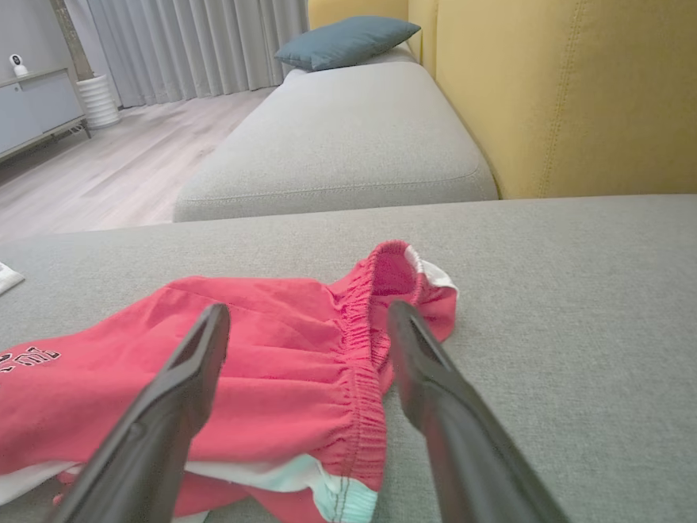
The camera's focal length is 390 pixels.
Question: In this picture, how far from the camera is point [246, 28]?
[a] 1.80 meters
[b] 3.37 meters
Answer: [b]

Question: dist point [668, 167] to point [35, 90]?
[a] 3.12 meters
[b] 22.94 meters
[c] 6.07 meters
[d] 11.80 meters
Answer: [a]

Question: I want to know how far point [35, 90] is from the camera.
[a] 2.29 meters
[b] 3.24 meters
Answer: [a]

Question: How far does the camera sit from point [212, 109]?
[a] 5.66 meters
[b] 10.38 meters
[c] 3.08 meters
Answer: [c]

